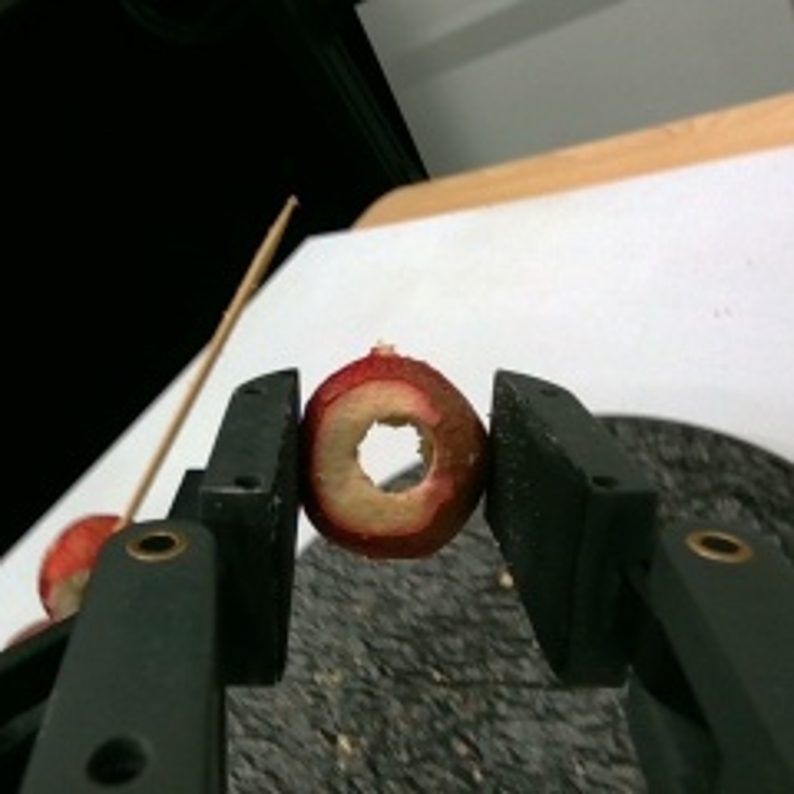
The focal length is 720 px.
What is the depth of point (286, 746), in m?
0.23
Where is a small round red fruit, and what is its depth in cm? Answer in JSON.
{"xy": [385, 388], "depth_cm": 10.4}
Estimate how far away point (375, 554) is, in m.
0.10
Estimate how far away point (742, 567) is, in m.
0.07
